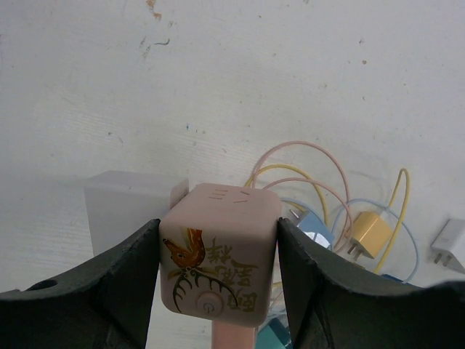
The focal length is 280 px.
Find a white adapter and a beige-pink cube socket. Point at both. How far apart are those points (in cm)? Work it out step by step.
White adapter: at (447, 246), depth ≈ 38.1 cm
Beige-pink cube socket: at (219, 234), depth ≈ 12.6 cm
Difference in the image plane ≈ 30.3 cm
Depth difference = 38.1 - 12.6 = 25.5 cm
Total distance = √(difference in the image plane² + depth difference²) = √(30.3² + 25.5²) = 39.6 cm
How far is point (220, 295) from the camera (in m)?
0.14
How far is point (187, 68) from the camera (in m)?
0.30
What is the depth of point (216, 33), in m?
0.31
